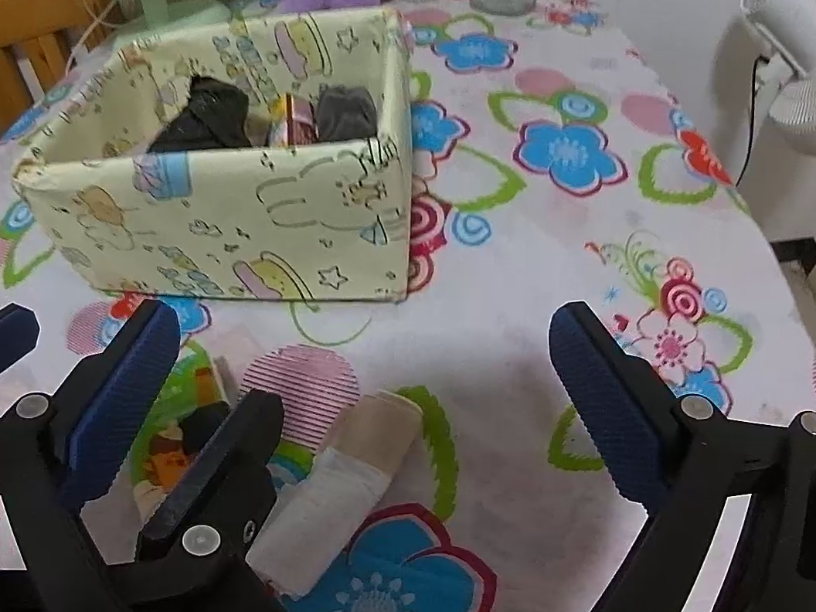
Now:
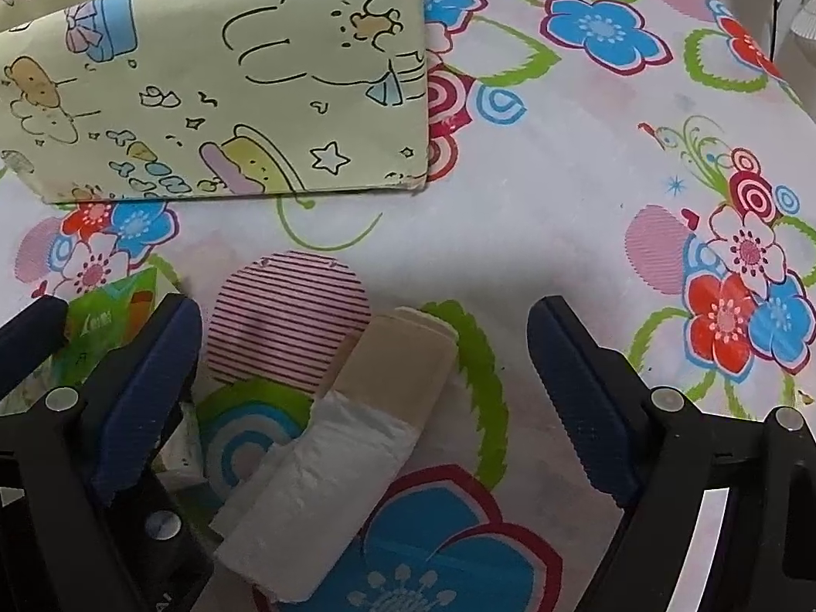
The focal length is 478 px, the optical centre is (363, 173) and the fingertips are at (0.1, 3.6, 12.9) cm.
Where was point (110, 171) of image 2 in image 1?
[157, 274]
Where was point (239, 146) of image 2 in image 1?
[264, 266]
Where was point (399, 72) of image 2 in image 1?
[384, 222]
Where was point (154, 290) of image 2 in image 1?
[211, 370]
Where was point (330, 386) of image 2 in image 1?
[327, 444]
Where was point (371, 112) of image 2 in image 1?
[364, 248]
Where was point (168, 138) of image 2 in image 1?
[208, 256]
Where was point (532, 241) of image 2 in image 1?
[488, 340]
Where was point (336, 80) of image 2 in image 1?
[338, 227]
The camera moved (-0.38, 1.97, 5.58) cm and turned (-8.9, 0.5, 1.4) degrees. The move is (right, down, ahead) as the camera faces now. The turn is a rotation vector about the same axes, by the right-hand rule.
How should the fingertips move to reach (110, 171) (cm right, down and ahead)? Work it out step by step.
In image 1: (157, 274)
Lens distortion: too large to triangulate
Depth by eye ≈ 17.9 cm
Right of the camera ≈ -10.6 cm
Down from the camera ≈ -0.1 cm
From the fingertips = (right, down, depth) - fingertips = (-10.6, -0.1, 17.9) - (0.1, 3.6, 12.9) = (-10.7, -3.7, 5.0) cm
Between the fingers? no
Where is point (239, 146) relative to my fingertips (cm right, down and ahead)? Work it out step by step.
In image 1: (264, 266)
Lens distortion: too large to triangulate
Depth by eye ≈ 16.6 cm
Right of the camera = (x - centre x) * depth / focal length = (239 - 363) * 16.6 / 478 = -4.3 cm
Down from the camera = (y - centre y) * depth / focal length = (146 - 173) * 16.6 / 478 = -0.9 cm
From the fingertips = (right, down, depth) - fingertips = (-4.3, -0.9, 16.6) - (0.1, 3.6, 12.9) = (-4.4, -4.5, 3.7) cm
Between the fingers? no
